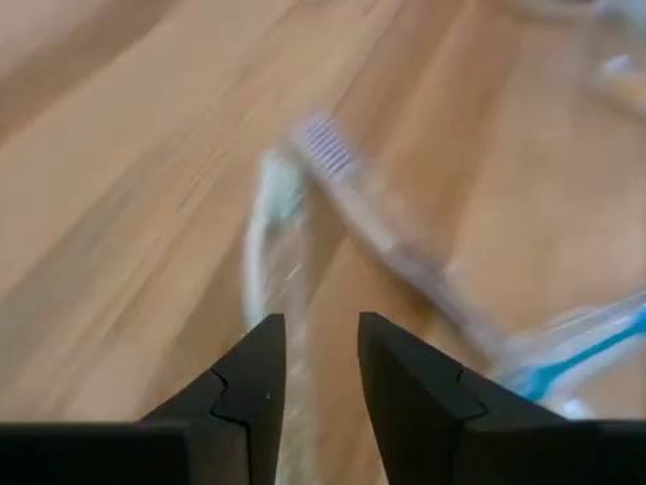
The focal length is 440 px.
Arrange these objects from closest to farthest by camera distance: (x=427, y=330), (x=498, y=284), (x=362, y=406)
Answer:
(x=362, y=406)
(x=427, y=330)
(x=498, y=284)

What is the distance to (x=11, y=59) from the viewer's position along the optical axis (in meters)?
0.176

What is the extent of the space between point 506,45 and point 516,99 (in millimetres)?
53

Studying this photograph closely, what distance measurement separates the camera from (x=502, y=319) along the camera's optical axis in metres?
0.177

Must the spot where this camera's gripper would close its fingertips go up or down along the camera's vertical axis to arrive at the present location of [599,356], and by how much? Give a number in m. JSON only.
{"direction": "down", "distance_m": 0.021}

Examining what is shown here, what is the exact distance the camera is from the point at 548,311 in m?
0.186

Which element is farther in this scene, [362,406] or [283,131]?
[283,131]

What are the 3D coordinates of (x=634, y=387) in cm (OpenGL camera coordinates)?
(12.1, -5.7, -17.9)

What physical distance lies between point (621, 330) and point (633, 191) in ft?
0.357

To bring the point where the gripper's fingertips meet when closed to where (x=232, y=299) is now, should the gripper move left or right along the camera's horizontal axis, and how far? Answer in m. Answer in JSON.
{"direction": "left", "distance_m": 0.033}

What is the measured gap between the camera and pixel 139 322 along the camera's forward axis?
0.137 m

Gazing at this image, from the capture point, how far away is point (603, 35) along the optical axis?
330 mm

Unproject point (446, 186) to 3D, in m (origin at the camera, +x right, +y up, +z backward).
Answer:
(0.057, 0.026, -0.208)

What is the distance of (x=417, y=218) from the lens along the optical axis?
7.57 inches

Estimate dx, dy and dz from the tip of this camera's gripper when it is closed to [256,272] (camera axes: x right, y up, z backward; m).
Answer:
(-0.025, 0.009, -0.048)

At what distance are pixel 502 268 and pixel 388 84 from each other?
11.3 centimetres

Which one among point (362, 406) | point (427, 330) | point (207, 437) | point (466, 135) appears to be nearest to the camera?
point (207, 437)

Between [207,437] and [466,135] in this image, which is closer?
[207,437]

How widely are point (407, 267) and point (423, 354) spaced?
0.095 m

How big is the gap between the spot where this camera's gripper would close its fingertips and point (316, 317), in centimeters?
4.7

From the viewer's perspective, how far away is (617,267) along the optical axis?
211 millimetres

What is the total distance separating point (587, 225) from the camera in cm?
22.0

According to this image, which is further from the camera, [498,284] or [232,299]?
[498,284]

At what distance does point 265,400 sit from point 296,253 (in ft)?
0.341

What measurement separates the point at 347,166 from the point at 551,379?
112 mm

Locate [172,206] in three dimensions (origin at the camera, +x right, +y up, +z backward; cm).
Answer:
(-5.8, 1.4, -16.2)

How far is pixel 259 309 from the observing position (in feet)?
0.496
